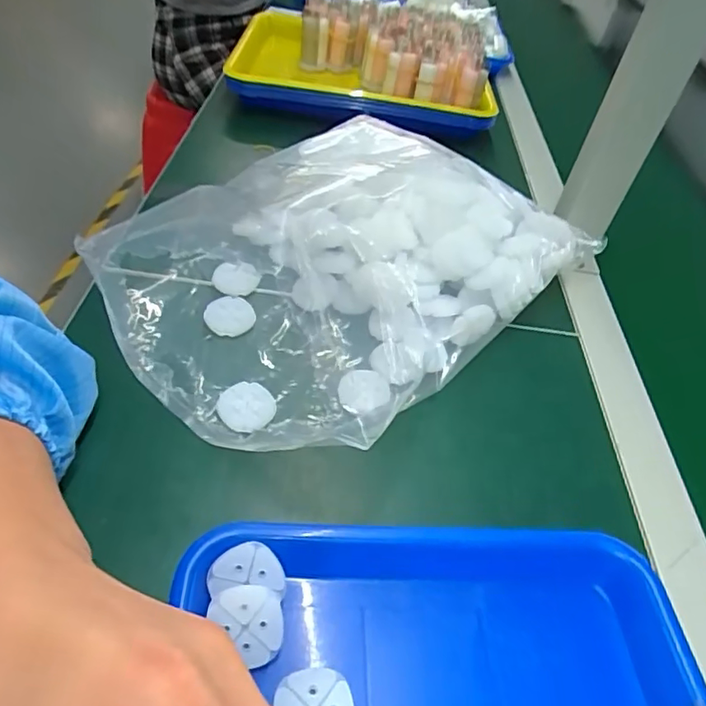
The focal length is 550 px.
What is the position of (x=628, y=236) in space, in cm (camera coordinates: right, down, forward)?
(23.8, -10.1, 47.9)

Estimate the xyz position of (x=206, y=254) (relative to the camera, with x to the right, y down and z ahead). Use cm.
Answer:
(-12.3, -8.3, 45.3)

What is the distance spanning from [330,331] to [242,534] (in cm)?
18.6

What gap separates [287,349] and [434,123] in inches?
15.37

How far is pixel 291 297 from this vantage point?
437mm

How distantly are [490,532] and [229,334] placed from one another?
22.7 cm

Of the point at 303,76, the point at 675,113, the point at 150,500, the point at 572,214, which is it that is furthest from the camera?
the point at 303,76

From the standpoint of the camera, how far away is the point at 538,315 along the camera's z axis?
438 mm

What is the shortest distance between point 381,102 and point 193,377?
410mm

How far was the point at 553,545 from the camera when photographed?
28.9 cm

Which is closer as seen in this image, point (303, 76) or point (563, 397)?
point (563, 397)

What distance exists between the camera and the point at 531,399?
15.16 inches

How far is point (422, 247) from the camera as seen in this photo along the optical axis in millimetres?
435

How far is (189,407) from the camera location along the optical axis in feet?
1.146

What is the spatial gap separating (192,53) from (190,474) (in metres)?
0.950

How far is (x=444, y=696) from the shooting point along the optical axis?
257 millimetres

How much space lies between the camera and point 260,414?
1.138 feet

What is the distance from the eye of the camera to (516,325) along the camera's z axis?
0.435 metres

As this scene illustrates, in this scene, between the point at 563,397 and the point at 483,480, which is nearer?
the point at 483,480

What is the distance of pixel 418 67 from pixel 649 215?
28.6 cm

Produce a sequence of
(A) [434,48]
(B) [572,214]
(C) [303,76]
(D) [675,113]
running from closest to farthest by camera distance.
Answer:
(D) [675,113]
(B) [572,214]
(A) [434,48]
(C) [303,76]

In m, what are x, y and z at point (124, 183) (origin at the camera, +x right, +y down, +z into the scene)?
(-0.619, -0.460, 1.459)
